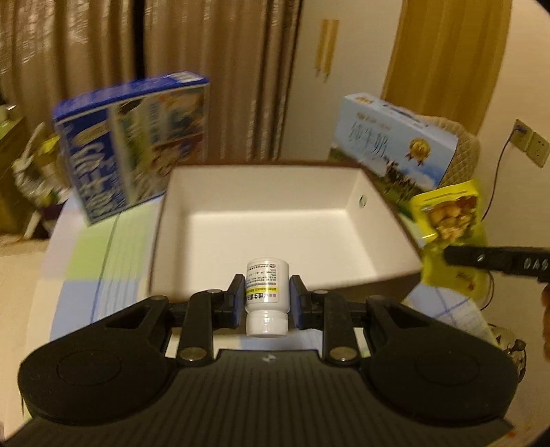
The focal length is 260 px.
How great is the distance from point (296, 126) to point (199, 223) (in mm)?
953

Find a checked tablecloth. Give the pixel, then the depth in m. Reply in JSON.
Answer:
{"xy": [93, 261], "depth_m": 0.354}

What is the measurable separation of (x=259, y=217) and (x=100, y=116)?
33.4 centimetres

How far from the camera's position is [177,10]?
89.1cm

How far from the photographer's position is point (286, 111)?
1.354 metres

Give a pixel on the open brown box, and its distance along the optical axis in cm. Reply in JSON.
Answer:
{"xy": [275, 220], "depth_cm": 48.3}

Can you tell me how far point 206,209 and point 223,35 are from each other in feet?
3.623

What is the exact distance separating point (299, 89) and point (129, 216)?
101.3 centimetres

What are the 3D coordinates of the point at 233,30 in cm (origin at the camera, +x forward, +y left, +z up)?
(105.7, 18.3, 97.1)

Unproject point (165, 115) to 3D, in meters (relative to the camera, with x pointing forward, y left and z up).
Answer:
(0.392, 0.178, 0.177)

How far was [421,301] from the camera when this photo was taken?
377mm

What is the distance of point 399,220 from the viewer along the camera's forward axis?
0.354m

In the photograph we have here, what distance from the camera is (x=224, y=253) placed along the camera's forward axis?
41.2cm

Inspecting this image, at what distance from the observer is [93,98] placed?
0.307 metres

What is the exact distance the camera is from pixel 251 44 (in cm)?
106.7

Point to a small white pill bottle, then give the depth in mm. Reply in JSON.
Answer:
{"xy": [266, 287], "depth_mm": 131}

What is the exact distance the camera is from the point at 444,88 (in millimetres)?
550

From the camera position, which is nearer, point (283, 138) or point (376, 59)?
point (376, 59)

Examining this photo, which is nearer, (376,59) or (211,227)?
(211,227)

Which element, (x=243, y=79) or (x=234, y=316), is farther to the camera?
(x=243, y=79)
